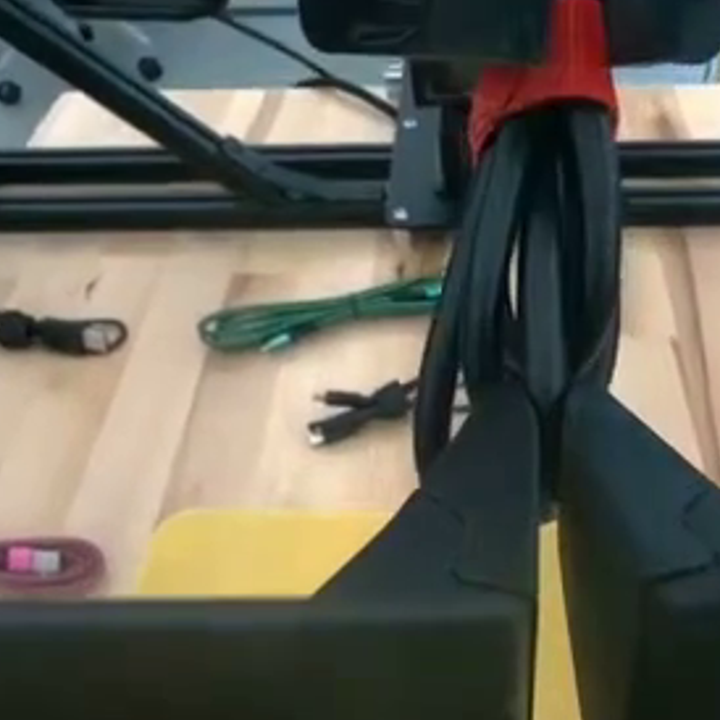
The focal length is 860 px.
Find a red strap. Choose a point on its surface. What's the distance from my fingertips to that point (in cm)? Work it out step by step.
Where the fingertips would meet: pixel (539, 418), depth ≈ 10.9 cm
Red strap: pixel (518, 88), depth ≈ 11.8 cm
Ahead = object depth - fingertip depth = 11.8 - 10.9 = 0.9 cm
Right of the fingertips ≈ -0.2 cm
Down from the fingertips ≈ -4.4 cm
Total distance = √(ahead² + right² + down²) = √(0.9² + (-0.2)² + (-4.4)²) = 4.5 cm
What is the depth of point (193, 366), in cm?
49.6
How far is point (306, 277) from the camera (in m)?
0.549
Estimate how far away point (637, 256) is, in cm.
55.7
